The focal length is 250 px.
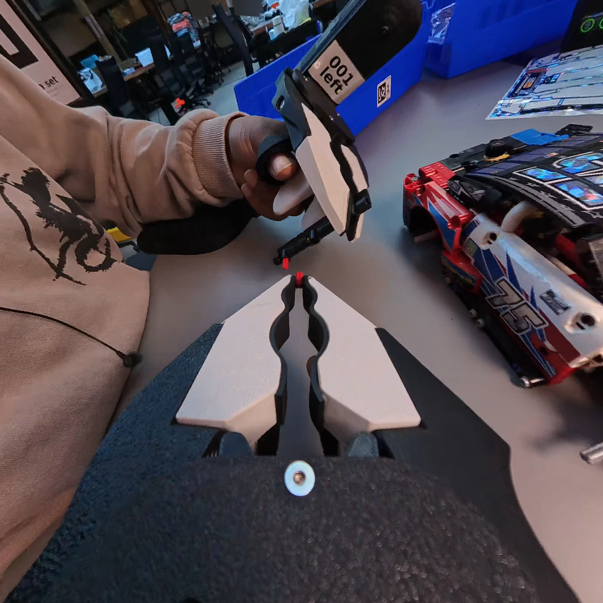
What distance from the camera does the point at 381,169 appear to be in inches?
12.73

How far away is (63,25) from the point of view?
4.488 metres

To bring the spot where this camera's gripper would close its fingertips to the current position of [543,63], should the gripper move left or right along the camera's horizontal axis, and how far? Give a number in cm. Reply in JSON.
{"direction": "right", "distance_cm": 34.8}

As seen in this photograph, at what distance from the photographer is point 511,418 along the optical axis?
0.437 ft

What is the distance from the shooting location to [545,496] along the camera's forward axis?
0.113 meters

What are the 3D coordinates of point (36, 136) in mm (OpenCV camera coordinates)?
(-268, -167, 256)

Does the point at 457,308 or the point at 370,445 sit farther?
the point at 457,308

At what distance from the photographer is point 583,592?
0.095 m

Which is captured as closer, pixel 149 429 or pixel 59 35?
pixel 149 429

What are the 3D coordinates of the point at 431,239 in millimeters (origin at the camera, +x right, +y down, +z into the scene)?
(116, -55, 226)

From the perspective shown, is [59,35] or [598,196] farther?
[59,35]

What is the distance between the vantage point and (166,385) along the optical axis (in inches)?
2.85

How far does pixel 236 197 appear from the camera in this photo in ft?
0.925

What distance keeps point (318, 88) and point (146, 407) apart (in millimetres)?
270

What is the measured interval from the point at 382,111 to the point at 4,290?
53.4 cm

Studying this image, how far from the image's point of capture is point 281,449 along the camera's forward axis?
0.156 meters

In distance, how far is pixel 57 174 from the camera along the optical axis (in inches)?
11.02

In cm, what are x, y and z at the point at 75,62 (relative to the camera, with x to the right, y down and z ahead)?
(-404.4, -427.5, 453.4)

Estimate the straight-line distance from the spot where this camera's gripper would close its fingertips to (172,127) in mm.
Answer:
272

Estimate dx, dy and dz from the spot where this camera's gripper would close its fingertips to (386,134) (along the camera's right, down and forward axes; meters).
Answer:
(0.128, -0.237, 0.229)

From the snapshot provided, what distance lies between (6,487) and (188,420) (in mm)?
187

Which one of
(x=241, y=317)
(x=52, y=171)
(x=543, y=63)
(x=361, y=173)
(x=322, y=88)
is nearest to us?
(x=241, y=317)

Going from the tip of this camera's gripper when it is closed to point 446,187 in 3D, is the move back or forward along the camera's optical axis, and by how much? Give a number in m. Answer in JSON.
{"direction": "forward", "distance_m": 0.040}

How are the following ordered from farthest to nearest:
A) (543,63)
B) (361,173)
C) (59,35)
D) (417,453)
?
(59,35), (543,63), (361,173), (417,453)

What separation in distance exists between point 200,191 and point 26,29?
592 millimetres

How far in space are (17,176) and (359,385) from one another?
31.8 cm

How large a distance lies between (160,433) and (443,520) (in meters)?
0.061
